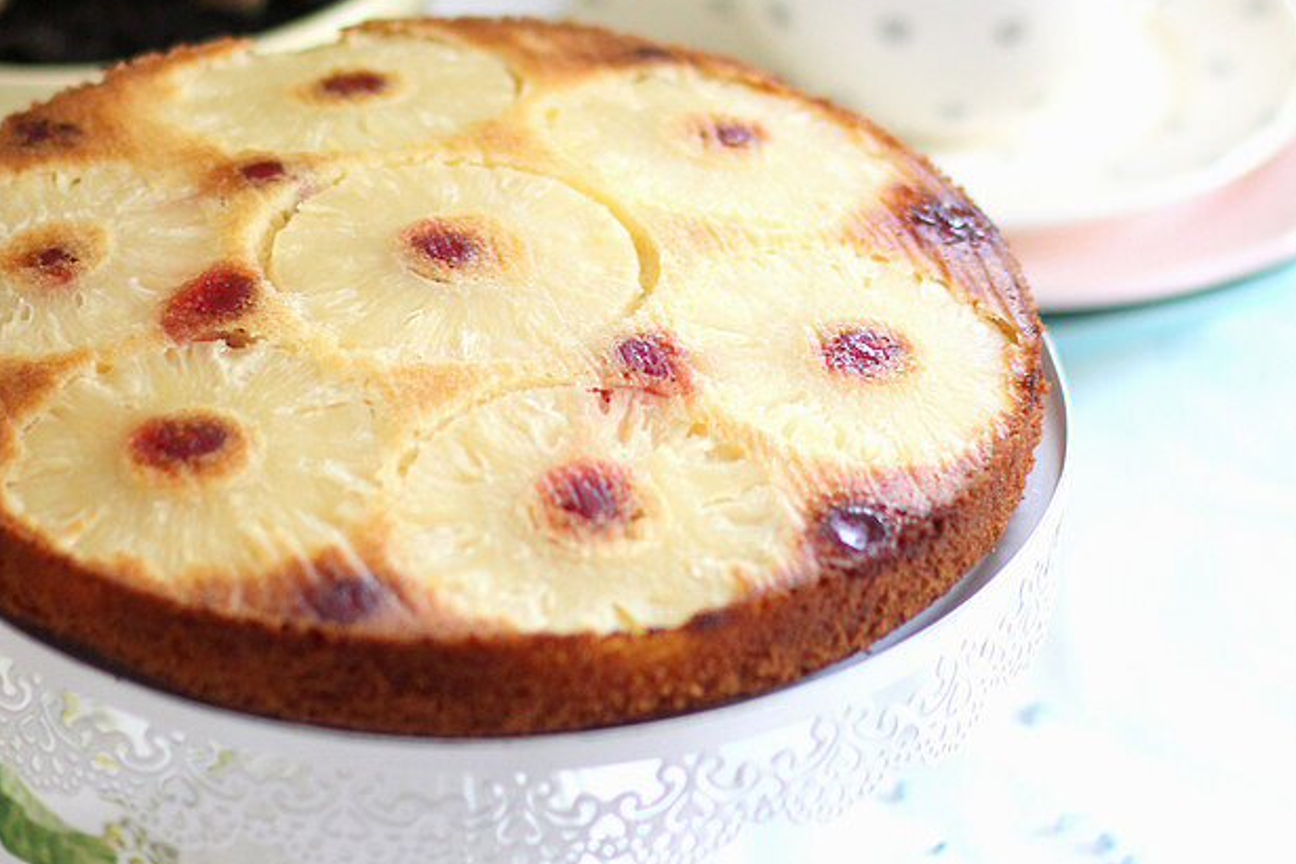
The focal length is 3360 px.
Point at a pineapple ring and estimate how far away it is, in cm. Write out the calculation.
Pixel: (584, 515)
Edge pixels: (390, 506), (799, 525)
Span in pixels = sqrt((799 - 390)^2 + (525 - 506)^2) = 409 px
Physical span: about 7.4 cm
Distance = focal length * physical span / span in pixels = 3360 * 7.4 / 409 = 60.8 cm
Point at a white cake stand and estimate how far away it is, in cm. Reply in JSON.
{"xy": [468, 825], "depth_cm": 59.6}
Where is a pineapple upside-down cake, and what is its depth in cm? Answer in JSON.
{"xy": [447, 374], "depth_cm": 63.9}
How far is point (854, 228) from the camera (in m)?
0.686
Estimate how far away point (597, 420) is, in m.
0.629
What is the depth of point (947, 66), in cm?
87.5
